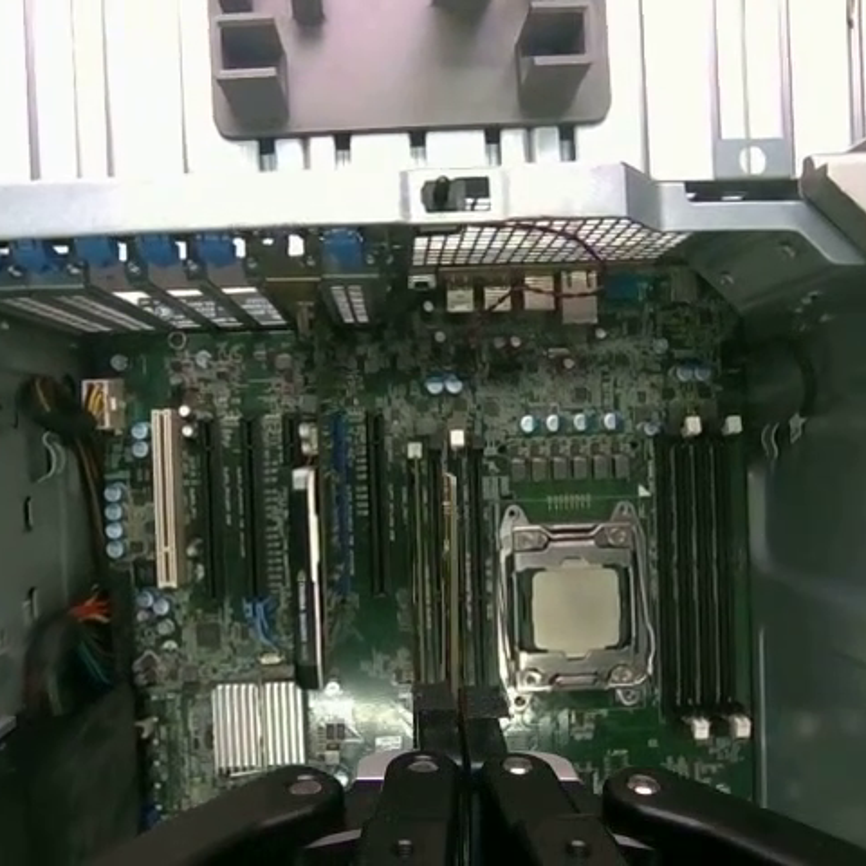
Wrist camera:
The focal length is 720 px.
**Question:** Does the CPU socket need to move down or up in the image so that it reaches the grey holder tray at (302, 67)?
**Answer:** up

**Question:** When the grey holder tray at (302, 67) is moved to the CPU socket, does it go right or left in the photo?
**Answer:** right

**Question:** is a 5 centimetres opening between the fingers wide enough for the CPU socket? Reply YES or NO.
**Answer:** NO

